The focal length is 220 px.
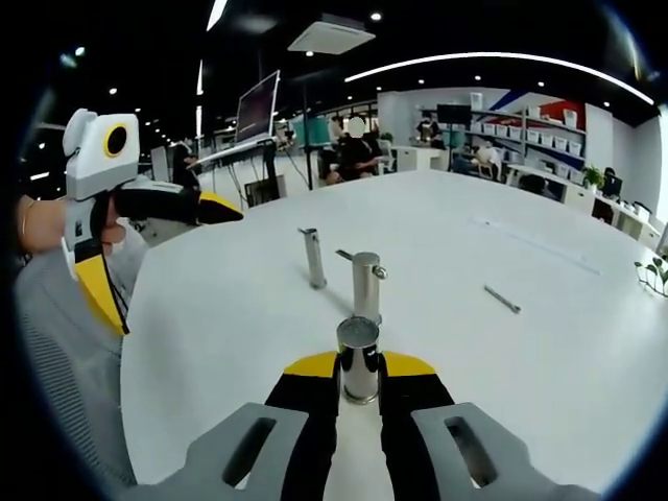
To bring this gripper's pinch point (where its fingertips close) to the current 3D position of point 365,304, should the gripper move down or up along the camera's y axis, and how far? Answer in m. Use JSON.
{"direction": "up", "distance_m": 0.025}

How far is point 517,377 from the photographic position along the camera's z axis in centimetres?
11.2

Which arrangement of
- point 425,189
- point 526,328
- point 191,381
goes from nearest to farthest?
point 191,381, point 526,328, point 425,189

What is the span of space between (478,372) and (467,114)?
413.4cm

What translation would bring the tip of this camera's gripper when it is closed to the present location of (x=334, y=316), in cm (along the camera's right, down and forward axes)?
(-1.6, -0.7, 6.8)

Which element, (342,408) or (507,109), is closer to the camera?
(342,408)

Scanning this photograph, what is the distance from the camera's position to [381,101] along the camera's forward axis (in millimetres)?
4856

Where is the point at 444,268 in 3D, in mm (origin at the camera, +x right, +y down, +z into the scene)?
(114, 16, 248)

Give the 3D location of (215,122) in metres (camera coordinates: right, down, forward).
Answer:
(-2.992, -2.985, 3.664)

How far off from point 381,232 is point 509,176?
9.639 ft

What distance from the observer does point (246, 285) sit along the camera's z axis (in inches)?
9.48

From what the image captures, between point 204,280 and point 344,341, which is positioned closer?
point 344,341

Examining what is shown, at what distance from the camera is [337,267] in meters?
0.264

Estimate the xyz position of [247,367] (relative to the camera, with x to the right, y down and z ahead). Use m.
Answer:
(-0.078, 0.088, 0.143)

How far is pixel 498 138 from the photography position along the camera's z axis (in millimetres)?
3641

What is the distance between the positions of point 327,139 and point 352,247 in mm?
1681

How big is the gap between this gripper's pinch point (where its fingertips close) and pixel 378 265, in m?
0.061

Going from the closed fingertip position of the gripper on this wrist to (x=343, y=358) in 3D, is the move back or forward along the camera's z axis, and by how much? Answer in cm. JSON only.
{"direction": "back", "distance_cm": 2.1}

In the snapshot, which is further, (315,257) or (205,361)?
(315,257)

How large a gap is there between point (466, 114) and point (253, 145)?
383.8 cm

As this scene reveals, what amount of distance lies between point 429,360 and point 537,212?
23.07 inches

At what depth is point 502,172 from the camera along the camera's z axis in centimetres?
377.2

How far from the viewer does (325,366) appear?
94 mm

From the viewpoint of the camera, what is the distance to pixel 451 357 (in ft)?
0.468

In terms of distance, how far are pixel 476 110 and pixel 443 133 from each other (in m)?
1.866

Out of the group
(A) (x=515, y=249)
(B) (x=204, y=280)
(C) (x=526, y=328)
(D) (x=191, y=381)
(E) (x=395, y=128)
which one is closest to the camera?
(D) (x=191, y=381)

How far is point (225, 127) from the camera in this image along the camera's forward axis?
386.9cm
